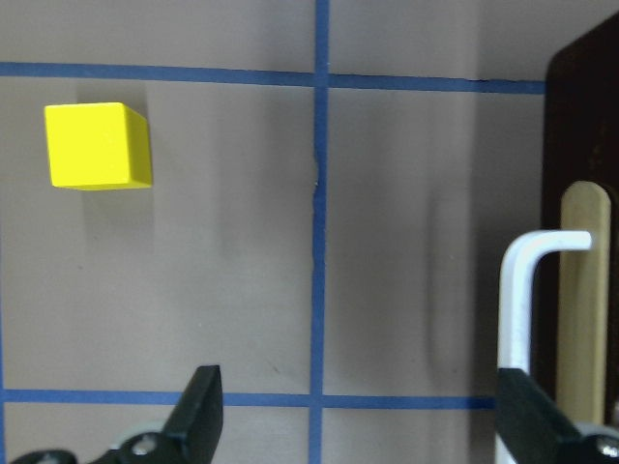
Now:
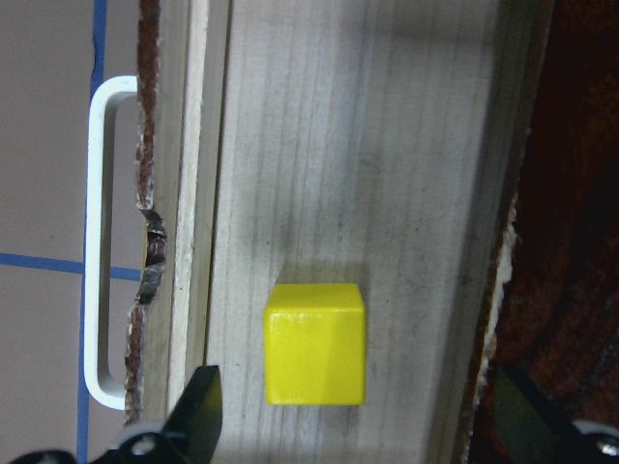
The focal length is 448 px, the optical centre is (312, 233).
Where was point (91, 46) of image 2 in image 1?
[311, 168]
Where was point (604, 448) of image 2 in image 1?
on the gripper
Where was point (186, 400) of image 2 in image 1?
on the gripper
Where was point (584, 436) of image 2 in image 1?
on the gripper
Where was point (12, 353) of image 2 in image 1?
out of view
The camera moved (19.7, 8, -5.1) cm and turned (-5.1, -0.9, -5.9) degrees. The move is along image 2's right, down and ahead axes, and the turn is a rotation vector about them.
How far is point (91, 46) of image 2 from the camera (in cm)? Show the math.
Same point in image 1: (311, 168)
Lens distortion: small
Without the rotation = (311, 168) rotated by (5.1, 0.9, 5.9) degrees = (327, 127)
Disparity in x = 327 - 91 = 236 px
Pixels from centre = 327 - 312 = 15 px
Depth = (focal length * move right - pixels from centre * move ahead) / disparity = (448 * 19.7 - 15 * (-5.1)) / 236 = (8825.6 - (-76.5)) / 236 = 8902.1 / 236 = 37.7 cm
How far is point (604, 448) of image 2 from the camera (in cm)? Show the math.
Same point in image 1: it moves with the camera, so can't triangulate
Estimated depth: about 9.9 cm
